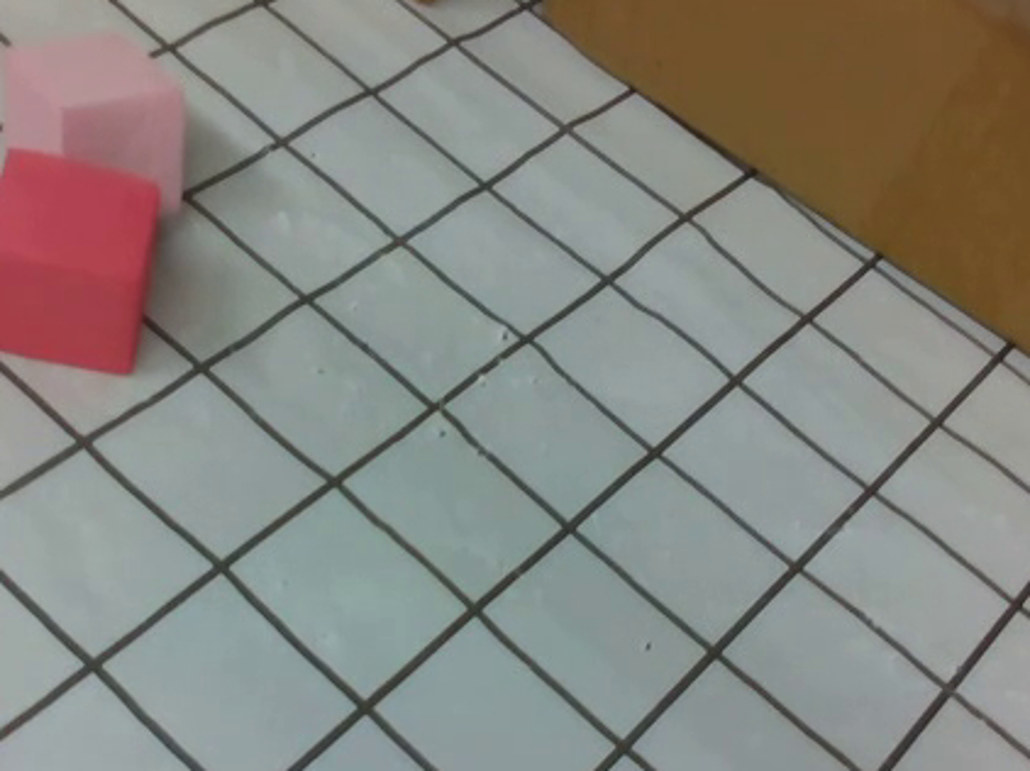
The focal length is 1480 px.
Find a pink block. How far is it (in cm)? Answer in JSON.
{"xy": [98, 106], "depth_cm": 36.5}
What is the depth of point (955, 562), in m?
0.403
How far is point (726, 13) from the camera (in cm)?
44.5
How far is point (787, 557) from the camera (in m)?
0.391
